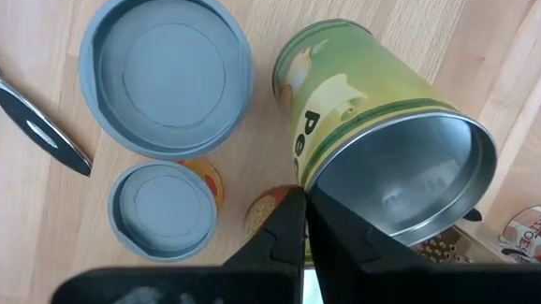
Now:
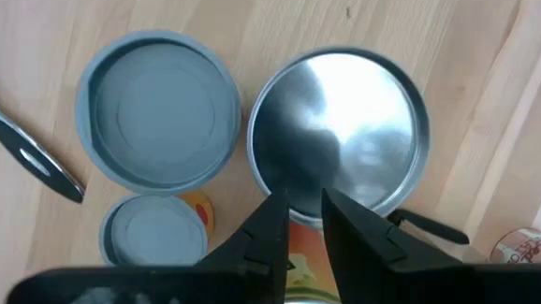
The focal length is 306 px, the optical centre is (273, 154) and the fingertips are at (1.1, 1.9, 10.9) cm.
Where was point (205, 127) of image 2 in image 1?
[215, 89]
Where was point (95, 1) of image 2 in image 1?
out of view
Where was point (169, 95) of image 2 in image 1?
[178, 55]
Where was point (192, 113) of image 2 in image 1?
[201, 75]
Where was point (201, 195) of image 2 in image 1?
[209, 164]
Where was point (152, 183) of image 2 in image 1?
[160, 147]
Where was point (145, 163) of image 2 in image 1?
[153, 126]
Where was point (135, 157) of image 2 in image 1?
[142, 120]
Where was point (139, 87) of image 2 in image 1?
[147, 45]
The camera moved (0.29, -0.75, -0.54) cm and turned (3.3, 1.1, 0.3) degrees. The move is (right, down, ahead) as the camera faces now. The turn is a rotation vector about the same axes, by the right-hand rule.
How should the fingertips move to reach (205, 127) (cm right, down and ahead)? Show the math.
Same point in image 1: (215, 89)
Lens distortion: small
Corrected for the turn = (215, 89) rotated by (-3.3, -1.1, -0.3) degrees = (209, 107)
Disparity in y = 107 - 127 = -20 px
Pixels from centre = 107 - 154 = -47 px
Depth = (focal length * move down - pixels from centre * move ahead) / disparity = (306 * (-0.75) - (-47) * (-0.54)) / (-20) = (-229.5 - 25.38) / (-20) = -254.88 / (-20) = 12.7 cm
Right of the camera = (x - centre x) * depth / focal length = (205 - 273) * 12.7 / 306 = -2.8 cm
Down from the camera = (y - centre y) * depth / focal length = (127 - 154) * 12.7 / 306 = -1.1 cm
From the fingertips = (right, down, depth) - fingertips = (-2.8, -1.1, 12.7) - (1.1, 1.9, 10.9) = (-3.9, -3.0, 1.8) cm
Would closing now pinch that exact spot? no
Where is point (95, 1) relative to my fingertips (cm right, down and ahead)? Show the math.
Same point in image 1: out of view, so can't triangulate
Estimated depth ~ 23.0 cm
Right of the camera ~ -13.5 cm
Down from the camera ~ -11.7 cm
From the fingertips = (right, down, depth) - fingertips = (-13.5, -11.7, 23.0) - (1.1, 1.9, 10.9) = (-14.6, -13.6, 12.1) cm
Would closing now pinch that exact spot? no
